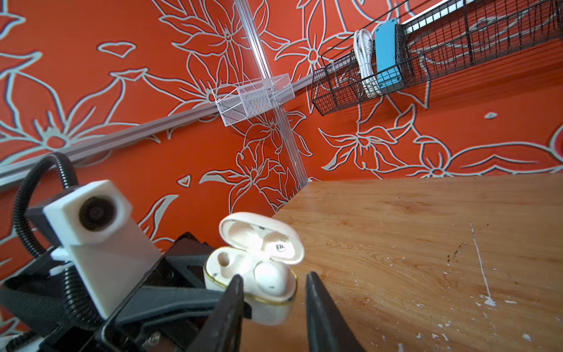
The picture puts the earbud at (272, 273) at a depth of 9.9 centimetres.
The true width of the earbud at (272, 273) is 1.7 centimetres.
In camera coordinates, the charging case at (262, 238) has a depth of 12.1 centimetres.
